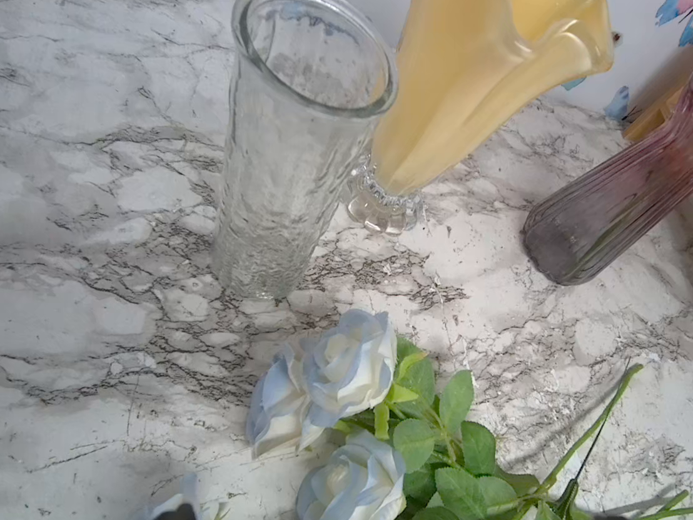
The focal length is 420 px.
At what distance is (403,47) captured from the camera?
27.7cm

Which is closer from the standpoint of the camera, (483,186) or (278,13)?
(278,13)

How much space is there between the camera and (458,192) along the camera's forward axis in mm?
481

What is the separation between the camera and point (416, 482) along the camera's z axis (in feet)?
0.87

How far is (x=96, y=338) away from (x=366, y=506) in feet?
0.68

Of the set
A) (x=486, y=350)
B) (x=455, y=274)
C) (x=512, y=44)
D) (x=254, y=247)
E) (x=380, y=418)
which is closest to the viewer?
(x=512, y=44)

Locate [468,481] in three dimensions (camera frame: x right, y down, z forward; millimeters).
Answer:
(84, 142, 271)

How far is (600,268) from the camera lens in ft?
1.39

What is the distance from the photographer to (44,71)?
381 mm

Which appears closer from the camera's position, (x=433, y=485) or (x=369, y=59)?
(x=369, y=59)

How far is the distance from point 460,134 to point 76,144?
0.29 metres

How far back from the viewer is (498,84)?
24.5cm

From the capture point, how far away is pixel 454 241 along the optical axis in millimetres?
446

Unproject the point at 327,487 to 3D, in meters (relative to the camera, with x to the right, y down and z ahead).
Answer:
(-0.010, 0.129, 0.248)

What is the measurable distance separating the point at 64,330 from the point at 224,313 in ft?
0.33

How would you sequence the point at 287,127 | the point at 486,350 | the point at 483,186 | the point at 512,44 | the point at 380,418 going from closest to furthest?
1. the point at 287,127
2. the point at 512,44
3. the point at 380,418
4. the point at 486,350
5. the point at 483,186

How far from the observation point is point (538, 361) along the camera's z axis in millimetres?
410

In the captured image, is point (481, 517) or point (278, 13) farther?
point (481, 517)

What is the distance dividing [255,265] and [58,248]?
14.0 centimetres

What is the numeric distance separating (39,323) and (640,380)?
56.6cm

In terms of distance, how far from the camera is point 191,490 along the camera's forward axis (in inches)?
10.69

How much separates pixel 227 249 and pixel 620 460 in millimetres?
418

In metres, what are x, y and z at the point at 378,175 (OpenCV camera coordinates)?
(0.030, -0.067, 0.369)
